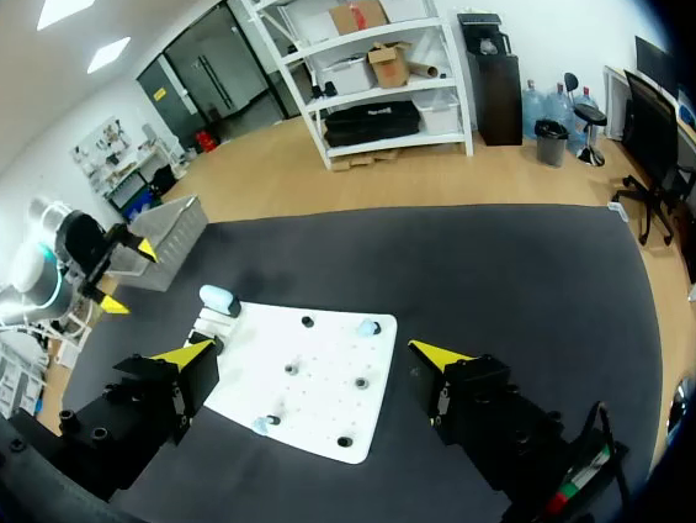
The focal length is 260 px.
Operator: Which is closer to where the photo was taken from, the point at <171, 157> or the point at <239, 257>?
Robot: point at <239, 257>
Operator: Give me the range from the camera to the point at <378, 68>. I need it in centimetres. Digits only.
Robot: 126
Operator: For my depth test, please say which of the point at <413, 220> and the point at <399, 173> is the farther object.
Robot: point at <399, 173>
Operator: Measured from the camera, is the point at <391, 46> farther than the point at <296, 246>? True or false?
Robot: true
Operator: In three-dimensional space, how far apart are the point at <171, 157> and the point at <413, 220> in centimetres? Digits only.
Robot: 491
